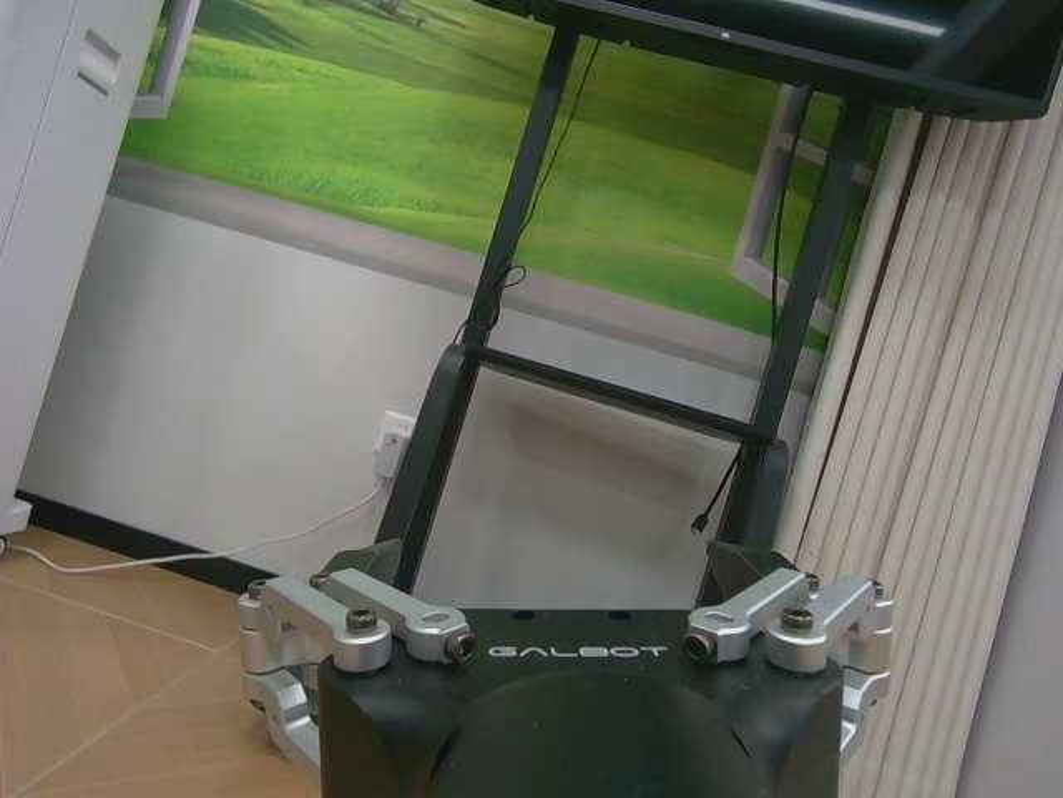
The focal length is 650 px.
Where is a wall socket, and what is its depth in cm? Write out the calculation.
Pixel: (396, 428)
Edges: (381, 475), (401, 414)
Size in pixels = √((401 − 381)² + (475 − 414)²) = 64 px
Actual size ≈ 12.4 cm
Depth = focal length × actual size ÷ size in pixels = 650 × 12.4 ÷ 64 = 125.9 cm
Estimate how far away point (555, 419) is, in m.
1.256
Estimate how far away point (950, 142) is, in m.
1.089
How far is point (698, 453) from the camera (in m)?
1.238
